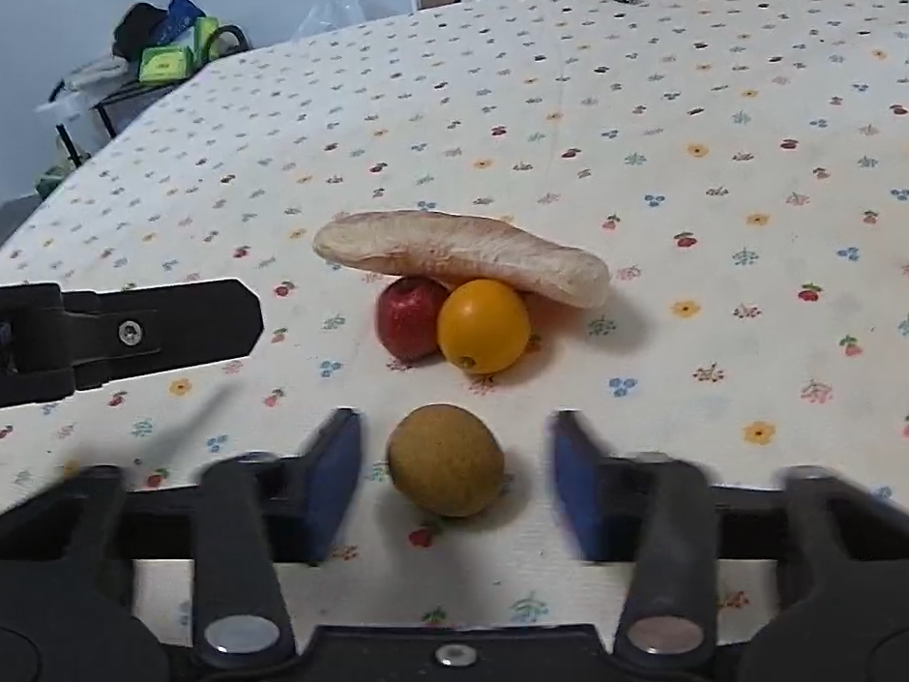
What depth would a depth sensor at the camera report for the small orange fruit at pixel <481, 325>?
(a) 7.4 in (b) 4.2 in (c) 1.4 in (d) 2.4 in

a

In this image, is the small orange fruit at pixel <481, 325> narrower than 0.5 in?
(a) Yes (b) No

b

